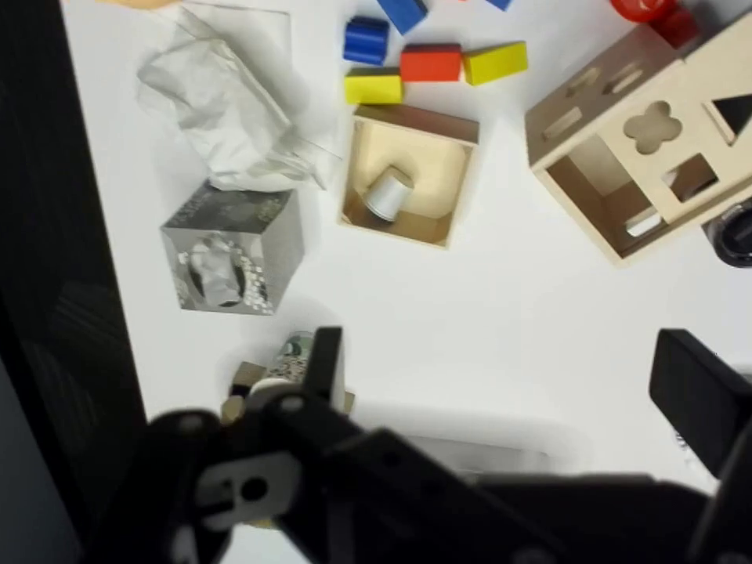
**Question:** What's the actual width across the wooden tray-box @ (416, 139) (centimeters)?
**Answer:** 13.2 cm

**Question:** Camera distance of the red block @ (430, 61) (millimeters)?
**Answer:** 569 mm

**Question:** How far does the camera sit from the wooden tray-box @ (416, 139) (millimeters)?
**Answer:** 643 mm

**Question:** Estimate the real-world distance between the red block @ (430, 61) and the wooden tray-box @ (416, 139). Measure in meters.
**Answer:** 0.095 m

